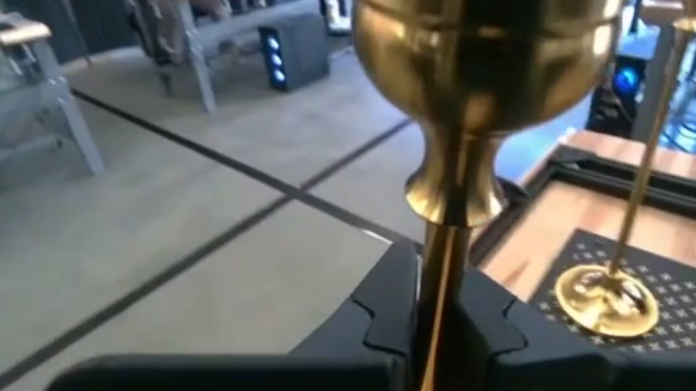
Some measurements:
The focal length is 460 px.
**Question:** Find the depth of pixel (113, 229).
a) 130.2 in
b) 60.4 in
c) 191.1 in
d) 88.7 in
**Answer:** d) 88.7 in

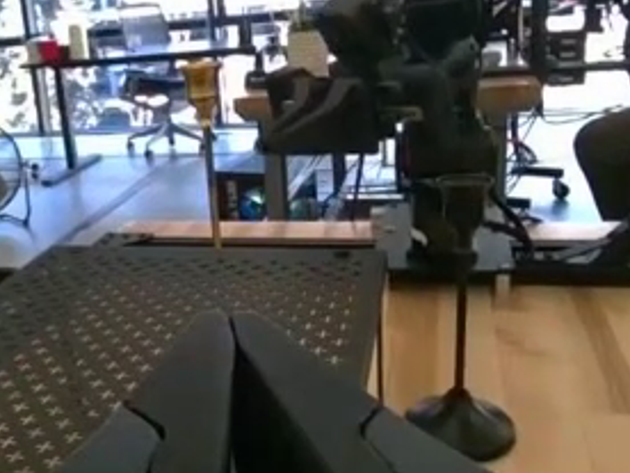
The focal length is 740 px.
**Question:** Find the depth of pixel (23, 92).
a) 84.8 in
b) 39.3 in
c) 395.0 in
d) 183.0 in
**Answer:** d) 183.0 in

